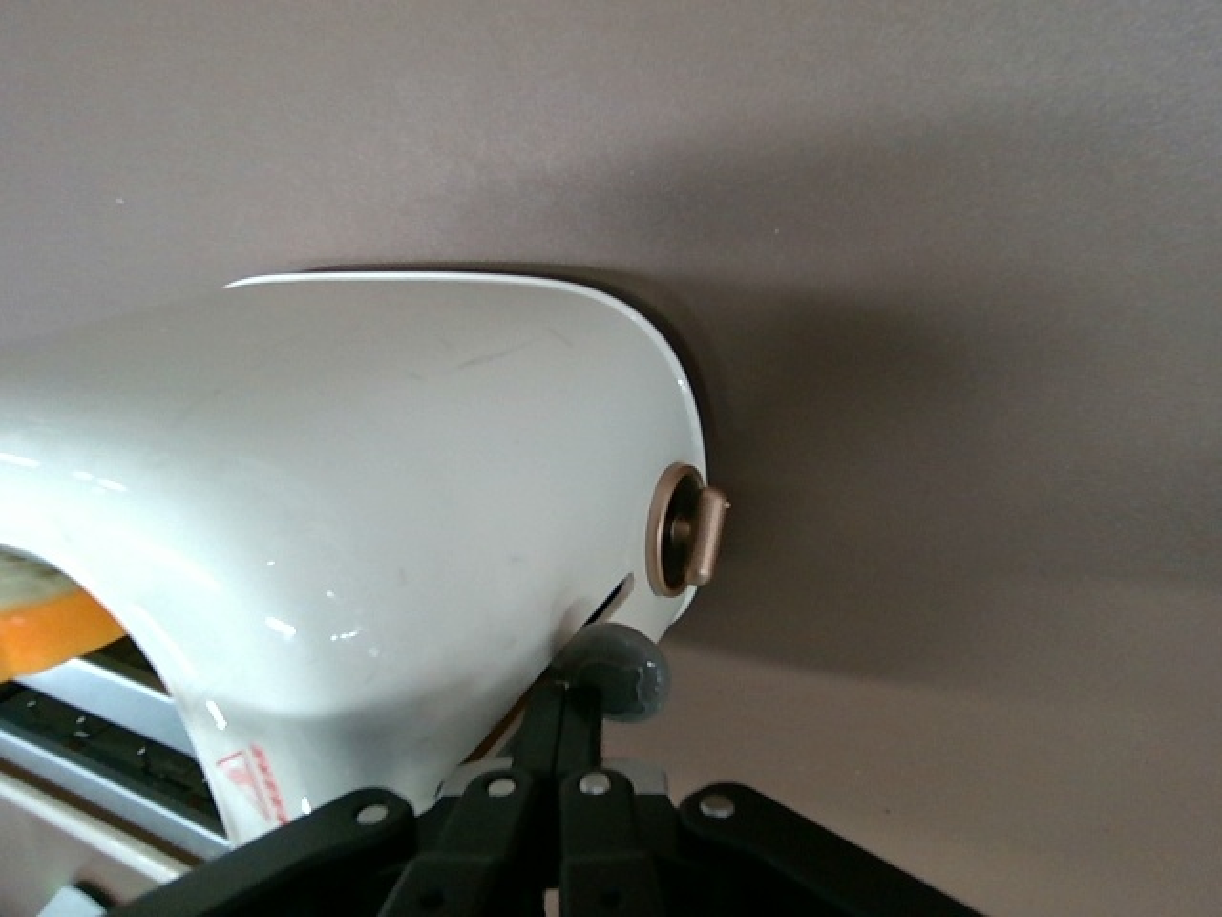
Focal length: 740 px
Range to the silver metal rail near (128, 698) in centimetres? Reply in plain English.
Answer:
Estimated at 16.2 centimeters.
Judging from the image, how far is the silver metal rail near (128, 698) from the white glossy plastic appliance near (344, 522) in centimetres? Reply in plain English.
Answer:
Just about 8.0 centimeters.
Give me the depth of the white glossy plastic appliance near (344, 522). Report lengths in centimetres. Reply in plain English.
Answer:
Maybe 13.0 centimeters.
